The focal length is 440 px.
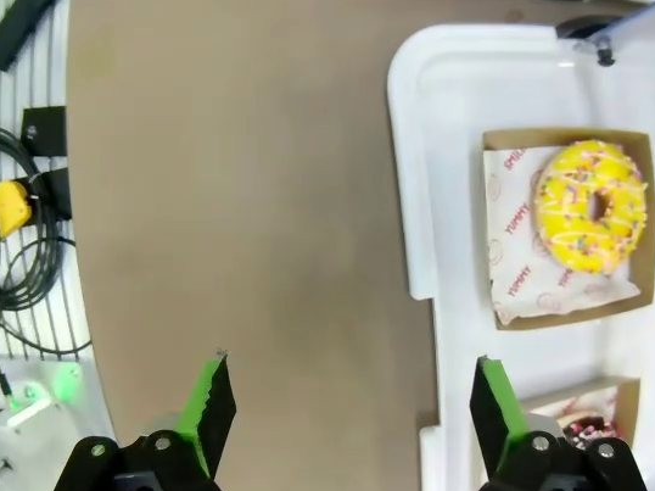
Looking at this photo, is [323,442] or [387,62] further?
[323,442]

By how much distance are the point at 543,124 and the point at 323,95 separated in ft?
0.526

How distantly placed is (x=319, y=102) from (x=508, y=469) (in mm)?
264

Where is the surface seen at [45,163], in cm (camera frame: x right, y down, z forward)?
(-32.4, -9.3, 43.6)

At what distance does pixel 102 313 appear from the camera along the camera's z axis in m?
0.317

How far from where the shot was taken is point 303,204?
0.305m

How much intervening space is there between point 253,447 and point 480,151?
28.0cm

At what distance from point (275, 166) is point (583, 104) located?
0.772 ft

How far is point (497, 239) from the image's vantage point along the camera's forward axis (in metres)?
0.297

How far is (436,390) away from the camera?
30.5 centimetres

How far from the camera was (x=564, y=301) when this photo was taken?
0.967ft

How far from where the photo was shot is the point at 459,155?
0.292 metres

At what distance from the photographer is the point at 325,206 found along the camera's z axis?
0.304 metres

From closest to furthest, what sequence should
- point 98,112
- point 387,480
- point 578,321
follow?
point 578,321 → point 98,112 → point 387,480

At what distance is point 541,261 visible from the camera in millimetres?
300

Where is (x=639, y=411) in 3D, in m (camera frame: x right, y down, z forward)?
(0.283, 0.151, 0.315)

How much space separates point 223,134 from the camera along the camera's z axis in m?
0.301

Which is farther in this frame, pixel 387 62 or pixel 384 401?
pixel 384 401

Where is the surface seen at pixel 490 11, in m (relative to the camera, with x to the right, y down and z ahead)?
(0.121, -0.174, 0.285)

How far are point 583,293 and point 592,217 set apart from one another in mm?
64

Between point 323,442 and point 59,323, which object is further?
point 59,323

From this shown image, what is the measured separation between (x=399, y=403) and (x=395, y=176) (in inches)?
6.61

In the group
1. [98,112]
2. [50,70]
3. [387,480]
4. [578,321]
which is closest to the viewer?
[578,321]
